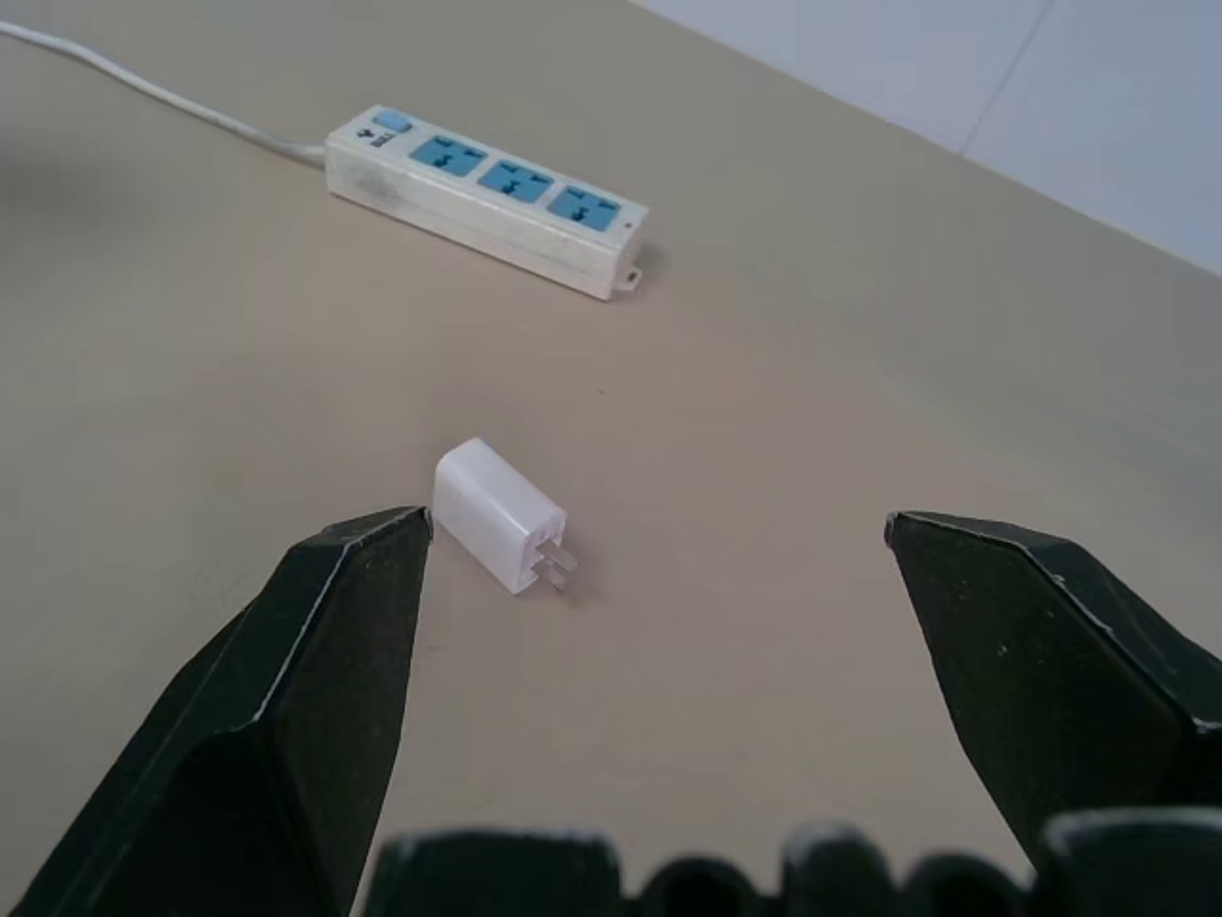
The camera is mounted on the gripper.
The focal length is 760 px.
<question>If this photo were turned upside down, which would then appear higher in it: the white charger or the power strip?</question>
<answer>The white charger.</answer>
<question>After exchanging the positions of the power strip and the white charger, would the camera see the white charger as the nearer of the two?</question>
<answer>No.</answer>
